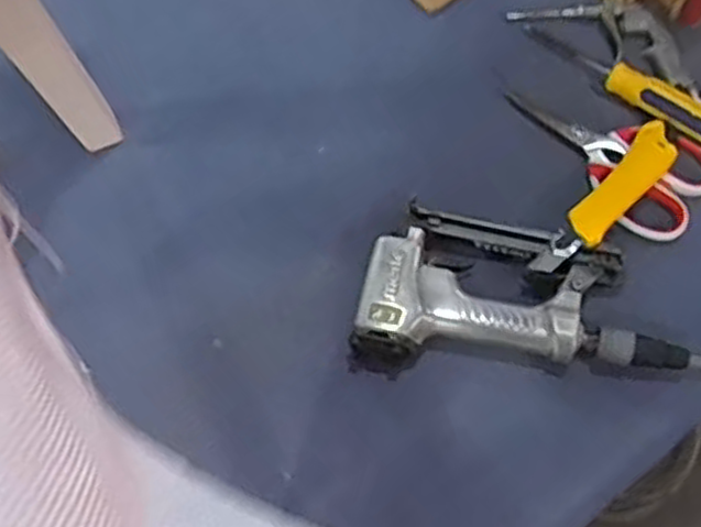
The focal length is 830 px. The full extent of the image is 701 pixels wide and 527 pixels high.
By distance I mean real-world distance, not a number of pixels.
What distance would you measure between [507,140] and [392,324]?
0.657ft

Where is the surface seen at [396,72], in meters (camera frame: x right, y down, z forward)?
(0.041, -0.167, 0.742)

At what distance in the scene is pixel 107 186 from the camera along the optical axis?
735mm

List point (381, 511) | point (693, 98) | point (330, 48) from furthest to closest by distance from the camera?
1. point (330, 48)
2. point (693, 98)
3. point (381, 511)

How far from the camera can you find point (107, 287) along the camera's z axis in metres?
0.704

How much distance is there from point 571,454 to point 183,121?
444mm

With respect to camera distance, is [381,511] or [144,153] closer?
[381,511]

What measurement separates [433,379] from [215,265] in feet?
0.680

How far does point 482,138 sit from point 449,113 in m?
0.037

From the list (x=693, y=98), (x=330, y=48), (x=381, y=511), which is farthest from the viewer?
(x=330, y=48)

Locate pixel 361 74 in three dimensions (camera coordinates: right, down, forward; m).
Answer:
(0.011, -0.166, 0.748)

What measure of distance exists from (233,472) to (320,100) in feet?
1.094

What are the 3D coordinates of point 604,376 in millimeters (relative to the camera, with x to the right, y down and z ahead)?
(199, 88, 626)

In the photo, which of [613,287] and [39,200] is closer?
[613,287]

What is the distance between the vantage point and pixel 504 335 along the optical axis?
0.621 meters

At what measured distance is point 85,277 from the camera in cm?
70.7

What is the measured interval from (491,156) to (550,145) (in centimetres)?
5.3

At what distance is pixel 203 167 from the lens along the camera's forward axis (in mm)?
749

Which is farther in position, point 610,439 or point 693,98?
point 693,98

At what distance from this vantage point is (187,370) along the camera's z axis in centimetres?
66.7

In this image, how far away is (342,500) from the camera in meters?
0.610

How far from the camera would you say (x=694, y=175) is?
0.685m

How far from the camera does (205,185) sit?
0.745 metres
